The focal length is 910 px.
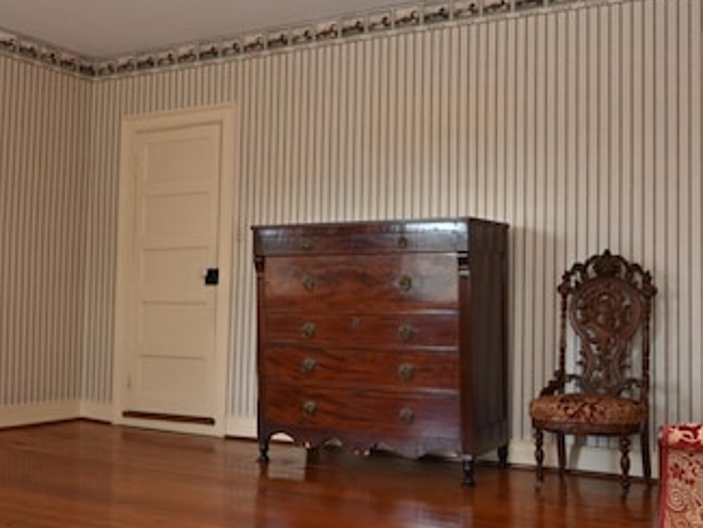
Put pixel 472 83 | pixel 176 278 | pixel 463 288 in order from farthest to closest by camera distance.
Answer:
pixel 176 278 → pixel 472 83 → pixel 463 288

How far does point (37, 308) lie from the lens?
634cm

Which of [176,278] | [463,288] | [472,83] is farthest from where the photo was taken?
[176,278]

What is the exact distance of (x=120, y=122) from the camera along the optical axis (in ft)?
21.9

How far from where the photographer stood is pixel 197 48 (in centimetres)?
632

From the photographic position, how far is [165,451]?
208 inches

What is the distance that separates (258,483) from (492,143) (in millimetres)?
2334

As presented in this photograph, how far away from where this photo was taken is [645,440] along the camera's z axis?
14.9 ft

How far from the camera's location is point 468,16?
537 cm

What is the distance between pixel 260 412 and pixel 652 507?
205cm

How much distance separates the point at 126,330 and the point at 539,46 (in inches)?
137

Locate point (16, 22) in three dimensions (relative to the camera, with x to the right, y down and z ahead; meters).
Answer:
(-2.23, -1.61, 5.89)

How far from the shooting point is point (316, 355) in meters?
4.86

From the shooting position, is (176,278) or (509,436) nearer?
(509,436)

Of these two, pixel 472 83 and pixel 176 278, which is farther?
pixel 176 278

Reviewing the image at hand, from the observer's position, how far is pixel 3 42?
6046 mm

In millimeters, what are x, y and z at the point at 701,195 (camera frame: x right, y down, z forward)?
(1758, -344, 4709)

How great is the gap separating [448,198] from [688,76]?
142cm

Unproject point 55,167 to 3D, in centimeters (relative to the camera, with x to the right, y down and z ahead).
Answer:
(-217, -70, 649)

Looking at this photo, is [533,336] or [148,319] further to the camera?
[148,319]

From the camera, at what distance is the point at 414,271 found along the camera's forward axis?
462 centimetres

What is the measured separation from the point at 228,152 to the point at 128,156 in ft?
3.04

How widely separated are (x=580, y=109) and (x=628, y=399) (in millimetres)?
1585
